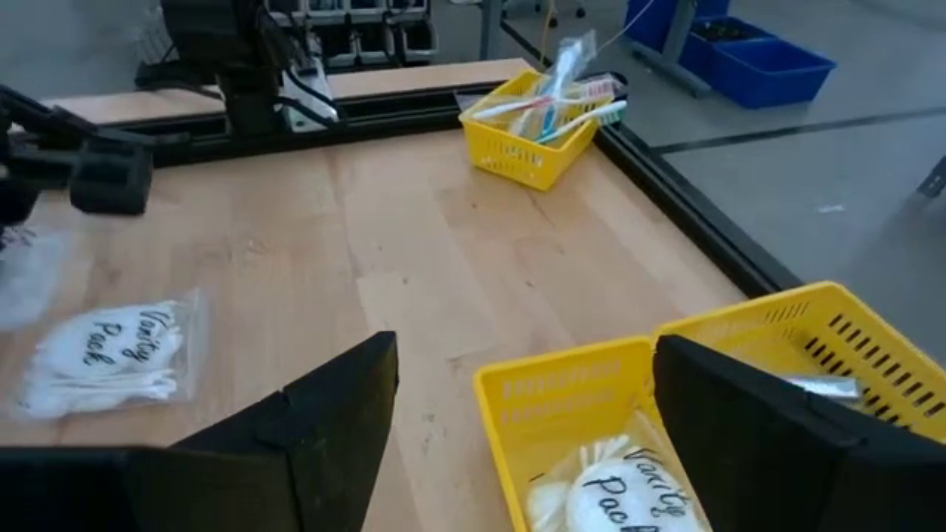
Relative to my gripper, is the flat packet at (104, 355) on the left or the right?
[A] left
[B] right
A
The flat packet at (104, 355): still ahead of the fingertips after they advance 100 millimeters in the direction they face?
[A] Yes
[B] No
A
